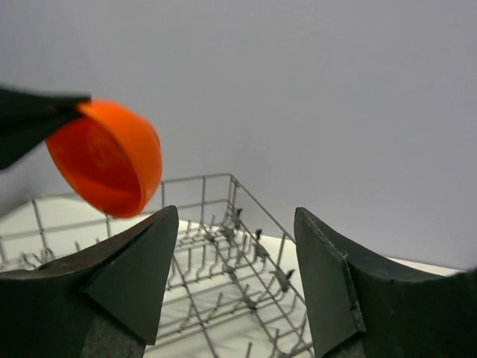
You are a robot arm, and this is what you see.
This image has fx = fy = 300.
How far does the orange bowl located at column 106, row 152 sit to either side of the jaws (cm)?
left 13 centimeters

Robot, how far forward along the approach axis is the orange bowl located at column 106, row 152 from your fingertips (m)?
0.12 meters

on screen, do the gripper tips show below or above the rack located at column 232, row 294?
above

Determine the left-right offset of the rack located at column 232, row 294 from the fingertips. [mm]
left 17 millimeters

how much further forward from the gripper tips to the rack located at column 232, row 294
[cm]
10 centimeters

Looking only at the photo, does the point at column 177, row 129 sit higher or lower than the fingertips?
higher

